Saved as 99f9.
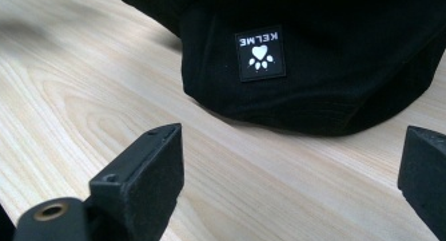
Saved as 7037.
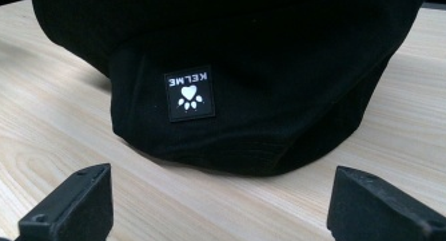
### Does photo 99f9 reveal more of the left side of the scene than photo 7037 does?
yes

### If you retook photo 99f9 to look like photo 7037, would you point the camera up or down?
up

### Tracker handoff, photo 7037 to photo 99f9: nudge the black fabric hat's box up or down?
up

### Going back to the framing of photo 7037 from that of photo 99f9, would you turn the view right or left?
right

